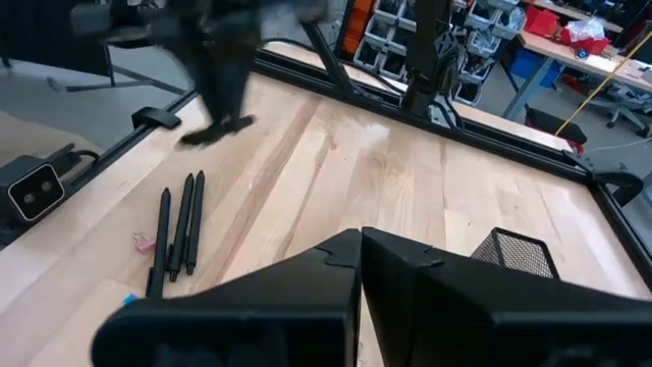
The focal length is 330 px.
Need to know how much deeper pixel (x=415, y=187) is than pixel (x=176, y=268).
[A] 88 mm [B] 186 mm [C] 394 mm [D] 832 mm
B
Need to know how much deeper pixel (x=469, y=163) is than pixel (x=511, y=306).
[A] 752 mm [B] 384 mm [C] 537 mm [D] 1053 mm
C
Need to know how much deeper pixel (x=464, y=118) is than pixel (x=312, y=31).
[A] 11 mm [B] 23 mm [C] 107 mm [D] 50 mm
C
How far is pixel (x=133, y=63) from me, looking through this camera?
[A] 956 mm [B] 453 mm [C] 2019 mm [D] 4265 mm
C
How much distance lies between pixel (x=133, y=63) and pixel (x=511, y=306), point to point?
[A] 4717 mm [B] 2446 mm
B
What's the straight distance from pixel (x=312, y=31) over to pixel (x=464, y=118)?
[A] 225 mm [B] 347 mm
B
